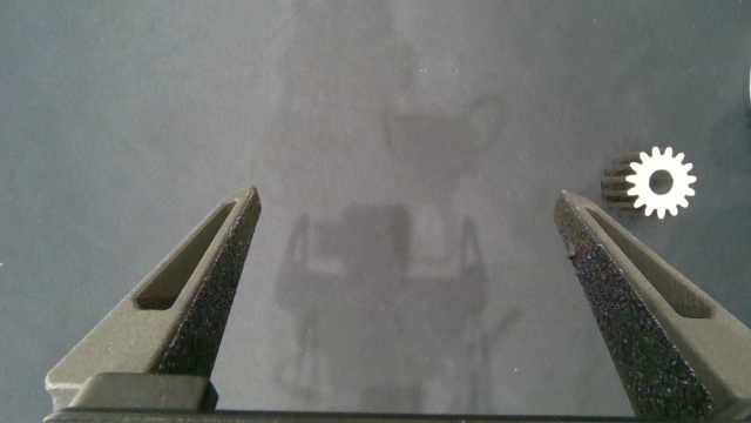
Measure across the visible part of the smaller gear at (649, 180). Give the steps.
Real size: about 3.9 cm
Edges: (644, 211), (655, 146)
Apparent size = sqrt((655 - 644)^2 + (211 - 146)^2) = 66 px
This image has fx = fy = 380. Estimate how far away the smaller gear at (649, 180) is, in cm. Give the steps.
Depth = focal length * real size / apparent size = 380 * 3.9 / 66 = 22.5 cm
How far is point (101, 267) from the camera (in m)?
0.24
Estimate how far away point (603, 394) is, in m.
0.25
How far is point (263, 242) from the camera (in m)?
0.25
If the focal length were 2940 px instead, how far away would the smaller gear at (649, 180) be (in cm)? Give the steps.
Depth = focal length * real size / apparent size = 2940 * 3.9 / 66 = 173.7 cm
